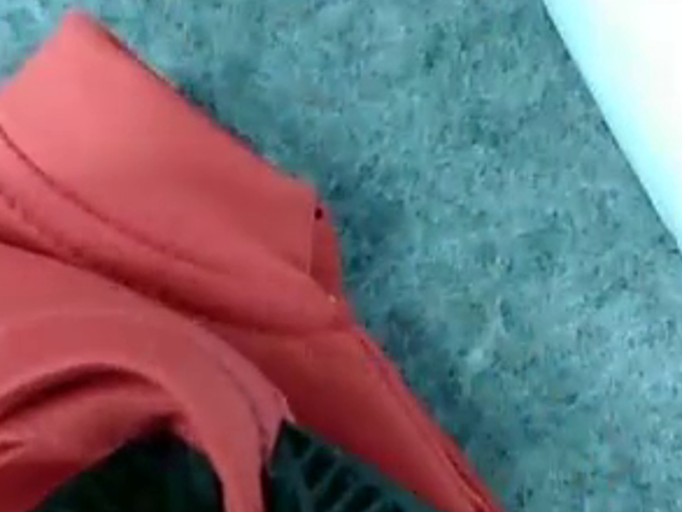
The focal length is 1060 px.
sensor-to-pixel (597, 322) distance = 18.8 centimeters.
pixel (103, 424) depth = 12.7 centimeters.
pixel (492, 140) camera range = 18.7 centimeters.
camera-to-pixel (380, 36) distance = 18.5 centimeters.
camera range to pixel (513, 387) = 18.5 centimeters.
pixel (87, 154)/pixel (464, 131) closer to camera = Pixel (87, 154).
